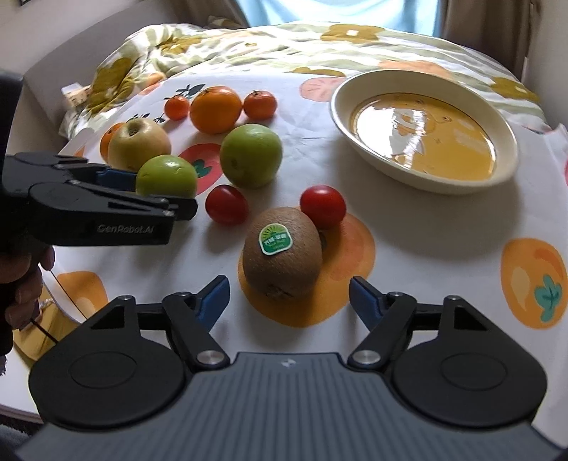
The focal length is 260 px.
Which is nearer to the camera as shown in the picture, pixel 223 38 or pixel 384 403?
pixel 384 403

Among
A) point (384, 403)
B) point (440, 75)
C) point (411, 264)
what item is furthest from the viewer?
point (440, 75)

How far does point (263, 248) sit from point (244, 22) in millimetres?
1847

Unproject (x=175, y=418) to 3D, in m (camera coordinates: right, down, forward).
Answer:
(-0.021, 0.038, 0.036)

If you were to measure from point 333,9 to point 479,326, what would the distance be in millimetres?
1707

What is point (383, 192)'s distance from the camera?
0.684 feet

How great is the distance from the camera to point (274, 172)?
0.214 m

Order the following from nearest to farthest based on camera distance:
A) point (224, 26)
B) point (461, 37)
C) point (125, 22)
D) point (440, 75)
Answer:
point (440, 75) < point (461, 37) < point (125, 22) < point (224, 26)

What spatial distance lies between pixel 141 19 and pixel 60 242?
1724 mm

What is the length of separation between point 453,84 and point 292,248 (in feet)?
0.949

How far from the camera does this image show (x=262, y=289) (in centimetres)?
15.1

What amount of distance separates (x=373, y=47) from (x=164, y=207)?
1029mm

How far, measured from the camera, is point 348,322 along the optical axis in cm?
15.4

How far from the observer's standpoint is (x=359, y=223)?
0.195 metres

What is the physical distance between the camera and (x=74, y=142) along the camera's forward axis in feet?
1.014

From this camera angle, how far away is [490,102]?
0.570 m

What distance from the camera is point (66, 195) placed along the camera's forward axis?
0.344 ft

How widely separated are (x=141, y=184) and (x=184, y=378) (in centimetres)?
19.0

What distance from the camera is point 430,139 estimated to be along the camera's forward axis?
0.759ft

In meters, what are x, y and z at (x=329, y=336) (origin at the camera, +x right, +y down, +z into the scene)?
(0.027, 0.073, 0.151)

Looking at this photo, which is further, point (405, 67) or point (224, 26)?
point (224, 26)

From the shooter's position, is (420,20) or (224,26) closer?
(420,20)

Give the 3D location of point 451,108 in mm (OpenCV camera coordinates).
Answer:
(202, -134, 258)
